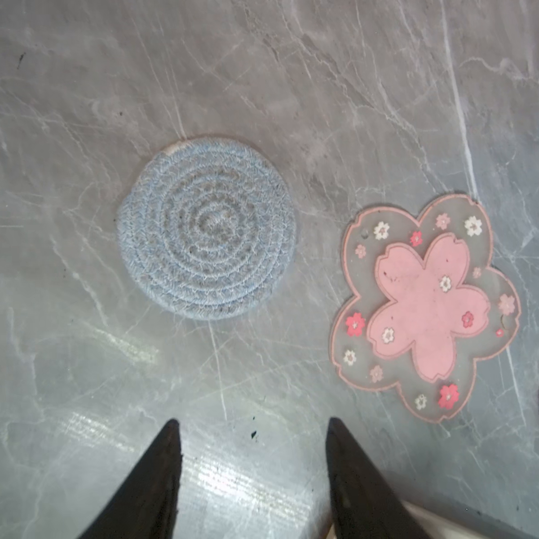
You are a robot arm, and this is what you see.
Q: Quick check: width of the knitted grey-blue coaster at column 206, row 214? I need it in mm. Return JSON.
A: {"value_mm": 104}
